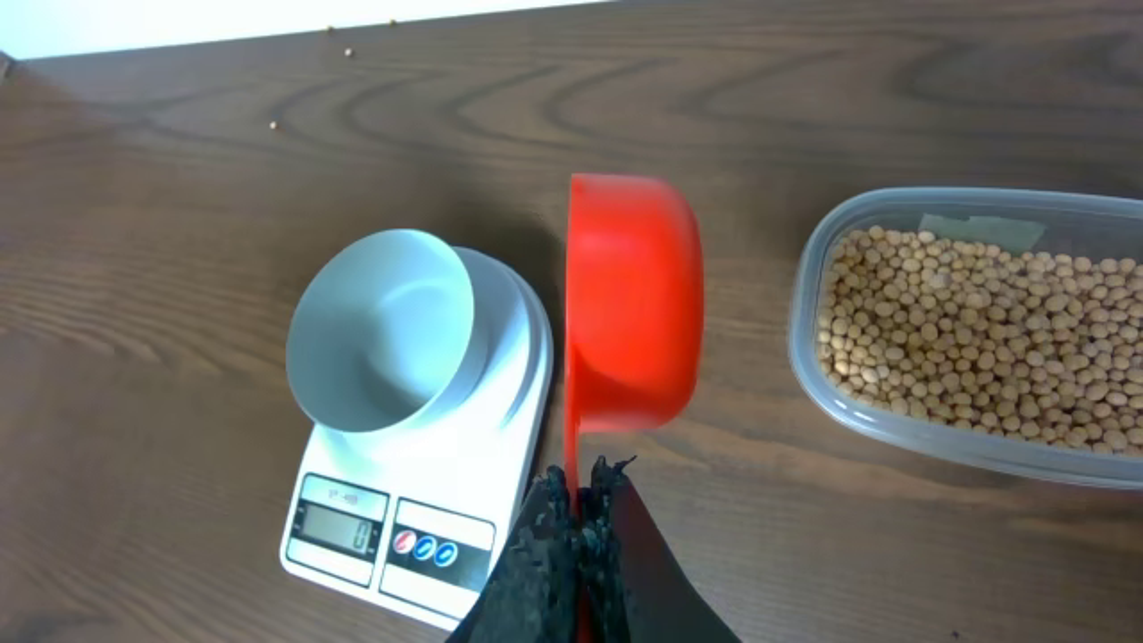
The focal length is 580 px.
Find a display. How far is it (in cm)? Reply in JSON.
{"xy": [334, 527], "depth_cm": 35.5}
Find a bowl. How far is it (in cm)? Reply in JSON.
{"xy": [386, 345], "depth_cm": 36.4}
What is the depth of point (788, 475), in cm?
30.7
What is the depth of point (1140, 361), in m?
0.24
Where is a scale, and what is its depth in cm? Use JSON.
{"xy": [406, 490], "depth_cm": 34.6}
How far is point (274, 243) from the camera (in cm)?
48.6
